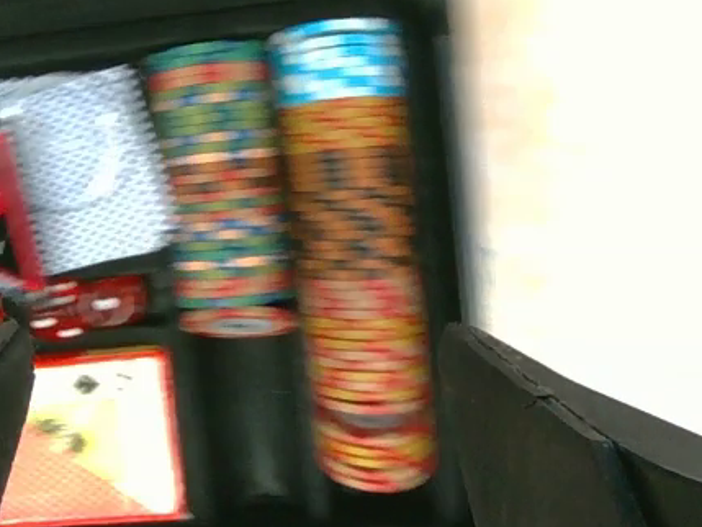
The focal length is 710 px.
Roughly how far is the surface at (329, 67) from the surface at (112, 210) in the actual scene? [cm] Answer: 9.4 cm
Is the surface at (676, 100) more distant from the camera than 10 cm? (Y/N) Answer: Y
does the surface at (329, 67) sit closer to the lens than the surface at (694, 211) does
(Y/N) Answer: Y
